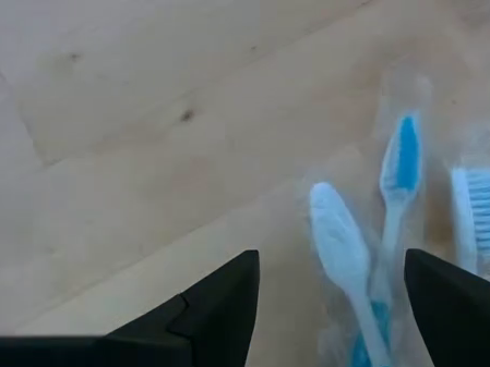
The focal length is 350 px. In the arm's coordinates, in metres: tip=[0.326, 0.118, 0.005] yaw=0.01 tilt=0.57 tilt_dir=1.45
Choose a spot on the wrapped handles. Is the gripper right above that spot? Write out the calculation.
Wrapped handles: at (358, 292)
Spot straight below the gripper: (326, 261)
Error right in the picture: about 0.010 m
Error up in the picture: about -0.010 m
Picture right, in the arm's axes = (cos(yaw), sin(yaw)) = (cos(0.01), sin(0.01)) = (1.000, 0.010)
Picture up, in the arm's axes = (-sin(yaw), cos(yaw)) = (-0.010, 1.000)
Move = error right * picture right + error up * picture up = 0.010 * (1.000, 0.010) + (-0.010) * (-0.010, 1.000) = (0.010, -0.010) m
New position = tip + move = (0.326, 0.118) + (0.010, -0.010) = (0.336, 0.108) m
Distance to move = sqrt(0.010^2 + (-0.010)^2) = 0.014 m
Lined up (within 0.02 m)? 0.014 < 0.02, so yes
